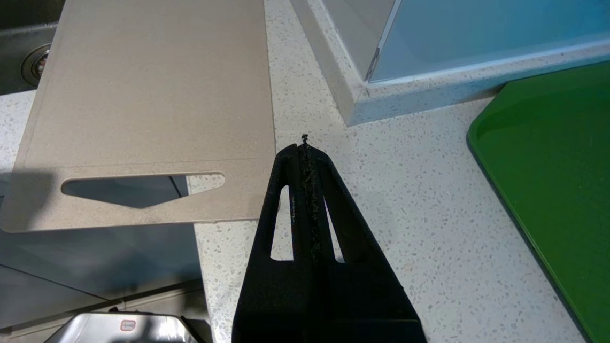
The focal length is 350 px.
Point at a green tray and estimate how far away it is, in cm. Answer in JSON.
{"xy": [539, 130], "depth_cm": 36.8}
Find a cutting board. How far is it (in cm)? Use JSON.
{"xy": [152, 104], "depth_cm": 36.7}
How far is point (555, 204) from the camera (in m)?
0.325
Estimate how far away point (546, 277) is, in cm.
29.3
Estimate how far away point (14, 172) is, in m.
0.331
